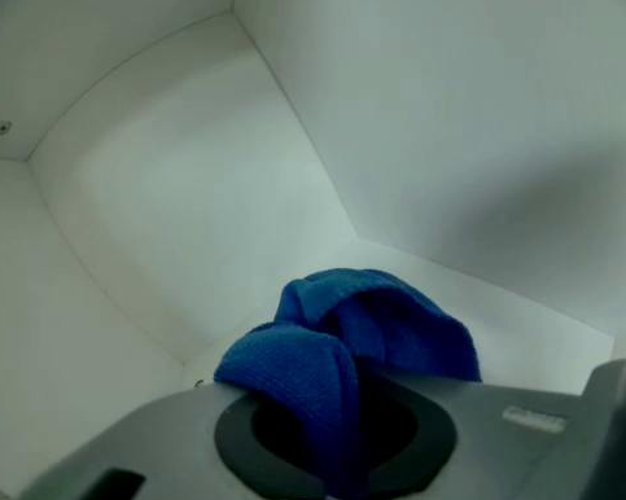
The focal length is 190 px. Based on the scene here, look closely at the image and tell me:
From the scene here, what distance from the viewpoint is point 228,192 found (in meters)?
0.182

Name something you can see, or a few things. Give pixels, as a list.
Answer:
- blue cloth (344,336)

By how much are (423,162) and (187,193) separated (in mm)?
196

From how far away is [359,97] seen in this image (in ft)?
0.364

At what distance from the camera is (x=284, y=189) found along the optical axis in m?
0.201

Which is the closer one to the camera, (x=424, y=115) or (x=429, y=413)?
(x=429, y=413)

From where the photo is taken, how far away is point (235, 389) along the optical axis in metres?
0.067

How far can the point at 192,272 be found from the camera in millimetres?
185

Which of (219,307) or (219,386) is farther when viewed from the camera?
(219,307)

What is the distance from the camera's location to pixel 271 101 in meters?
0.174

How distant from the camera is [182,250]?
6.97 inches

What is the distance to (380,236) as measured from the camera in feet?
0.658

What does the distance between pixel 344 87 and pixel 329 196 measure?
118mm

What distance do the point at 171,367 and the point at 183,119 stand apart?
26.7cm

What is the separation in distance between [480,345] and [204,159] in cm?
26.2

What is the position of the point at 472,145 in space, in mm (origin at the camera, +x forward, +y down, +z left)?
(72, -51, -75)

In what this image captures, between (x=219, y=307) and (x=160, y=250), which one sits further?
(x=219, y=307)

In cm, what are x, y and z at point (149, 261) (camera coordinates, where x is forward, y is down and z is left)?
(16.6, 0.9, 16.4)
